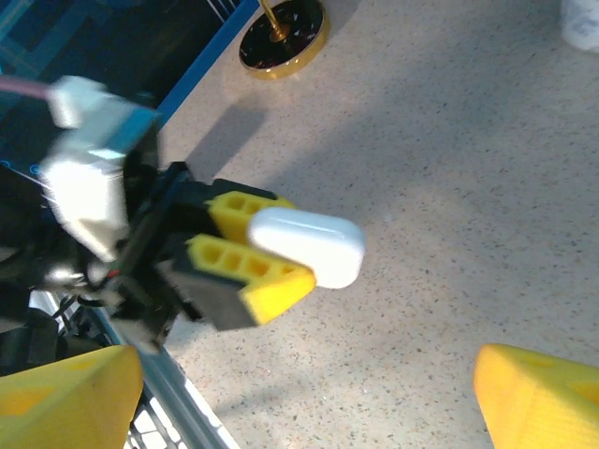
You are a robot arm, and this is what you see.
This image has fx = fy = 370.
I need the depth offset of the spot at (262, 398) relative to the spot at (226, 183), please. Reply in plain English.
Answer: Compared with the spot at (226, 183), the spot at (262, 398) is farther from the lens by 16.5 centimeters.
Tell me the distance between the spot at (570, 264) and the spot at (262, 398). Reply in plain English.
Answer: From the spot at (570, 264) to the spot at (262, 398) it is 31.4 centimeters.
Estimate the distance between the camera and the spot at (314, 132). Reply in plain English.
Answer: The spot at (314, 132) sits 49.2 centimeters from the camera.
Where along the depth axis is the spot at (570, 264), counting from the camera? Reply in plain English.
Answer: The image puts the spot at (570, 264) at a depth of 30.8 centimeters.
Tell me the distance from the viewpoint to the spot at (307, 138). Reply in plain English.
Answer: The depth of the spot at (307, 138) is 49.3 centimeters.
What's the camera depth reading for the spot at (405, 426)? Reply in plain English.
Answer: The camera sees the spot at (405, 426) at a depth of 31.4 centimeters.
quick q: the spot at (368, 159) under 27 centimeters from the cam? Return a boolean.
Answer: false
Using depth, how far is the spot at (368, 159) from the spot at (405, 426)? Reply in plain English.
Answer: The vector from the spot at (368, 159) to the spot at (405, 426) has a length of 28.2 centimeters.
